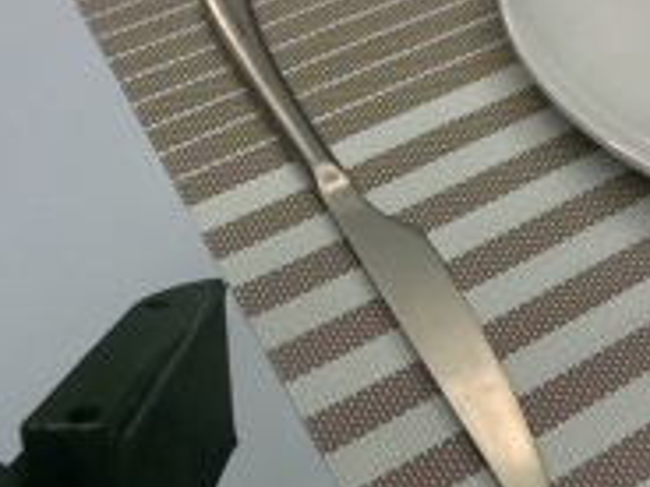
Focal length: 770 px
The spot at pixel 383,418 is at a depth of 196 millimetres.
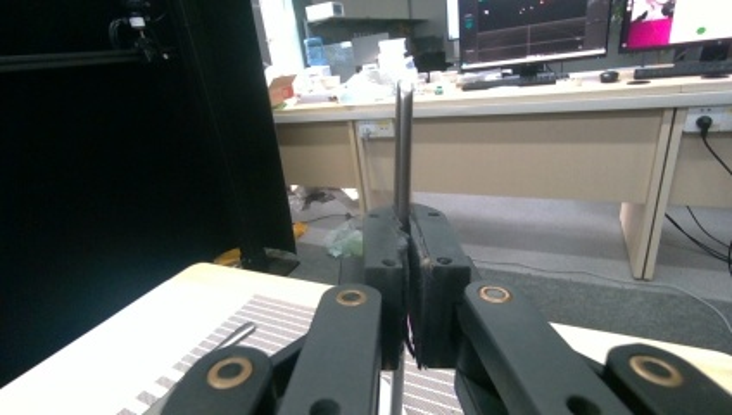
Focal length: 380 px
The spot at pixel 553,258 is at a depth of 1710 millimetres.
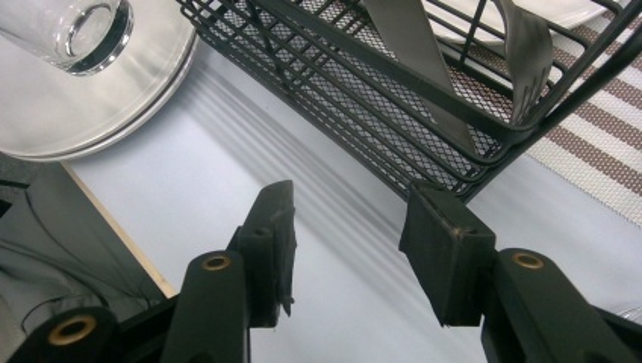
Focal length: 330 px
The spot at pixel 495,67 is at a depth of 205 millimetres.
